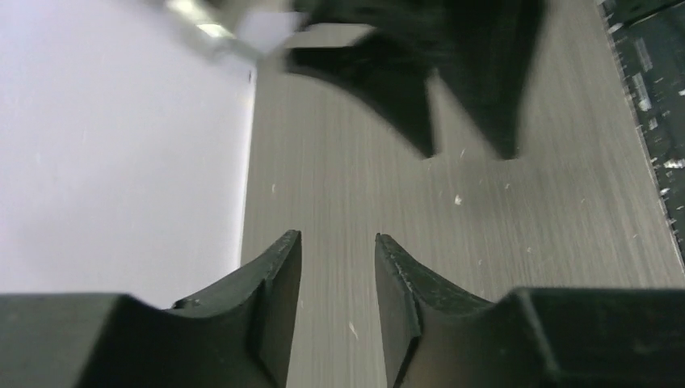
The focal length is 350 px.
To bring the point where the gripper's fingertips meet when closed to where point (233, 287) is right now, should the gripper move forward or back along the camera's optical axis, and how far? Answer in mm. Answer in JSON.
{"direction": "back", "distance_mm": 62}

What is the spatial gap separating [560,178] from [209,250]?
2.176 ft

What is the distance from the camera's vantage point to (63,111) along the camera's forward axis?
2.029ft

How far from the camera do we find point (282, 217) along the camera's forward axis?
0.70m

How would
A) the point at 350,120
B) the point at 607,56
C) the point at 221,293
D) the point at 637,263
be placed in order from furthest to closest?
the point at 350,120, the point at 607,56, the point at 637,263, the point at 221,293

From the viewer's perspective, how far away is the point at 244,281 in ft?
0.30

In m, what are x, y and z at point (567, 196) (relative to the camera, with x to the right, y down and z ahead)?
(0.236, 0.000, 0.363)

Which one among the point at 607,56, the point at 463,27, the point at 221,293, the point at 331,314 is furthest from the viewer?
the point at 331,314

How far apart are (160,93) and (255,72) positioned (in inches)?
10.88

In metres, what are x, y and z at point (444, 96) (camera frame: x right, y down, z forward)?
(0.147, -0.143, 0.501)

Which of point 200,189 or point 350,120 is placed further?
point 200,189

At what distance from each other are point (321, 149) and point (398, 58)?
0.44 meters

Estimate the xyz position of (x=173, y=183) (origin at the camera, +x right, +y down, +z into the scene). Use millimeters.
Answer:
(-356, -26, 733)

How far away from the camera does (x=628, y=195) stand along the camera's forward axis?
1.075 feet

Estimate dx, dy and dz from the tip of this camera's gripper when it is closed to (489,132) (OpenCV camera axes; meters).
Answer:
(0.076, -0.050, 0.024)

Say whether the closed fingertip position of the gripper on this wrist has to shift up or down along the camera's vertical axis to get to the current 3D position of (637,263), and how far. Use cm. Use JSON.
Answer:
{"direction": "down", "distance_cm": 4.3}

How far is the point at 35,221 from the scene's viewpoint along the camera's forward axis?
0.56 meters

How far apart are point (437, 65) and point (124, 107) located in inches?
28.74

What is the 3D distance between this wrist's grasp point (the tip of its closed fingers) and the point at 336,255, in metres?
0.43

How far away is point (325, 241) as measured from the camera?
599 mm

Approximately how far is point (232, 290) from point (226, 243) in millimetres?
748

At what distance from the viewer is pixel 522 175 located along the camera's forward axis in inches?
15.73

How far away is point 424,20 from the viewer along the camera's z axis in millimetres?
137

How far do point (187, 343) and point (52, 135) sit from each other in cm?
74.4

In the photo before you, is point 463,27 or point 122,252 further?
point 122,252

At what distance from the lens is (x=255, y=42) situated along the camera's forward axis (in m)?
0.91

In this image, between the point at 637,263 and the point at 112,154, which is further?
the point at 112,154
